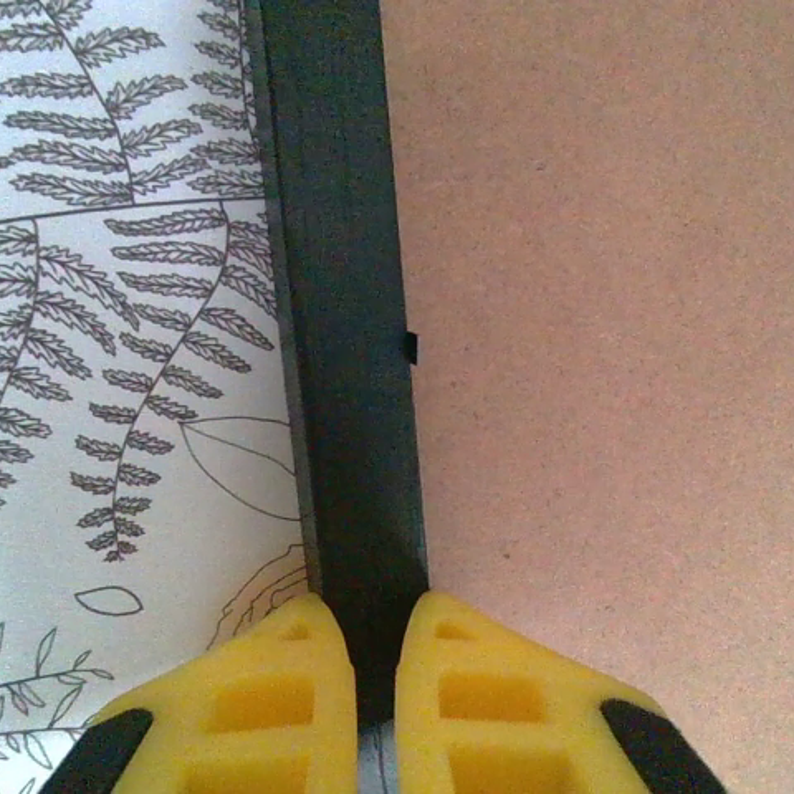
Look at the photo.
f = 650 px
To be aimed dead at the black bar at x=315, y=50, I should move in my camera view up.
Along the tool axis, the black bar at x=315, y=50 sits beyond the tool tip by 1.0 inches.
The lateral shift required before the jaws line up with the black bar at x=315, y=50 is 0.3 inches left.
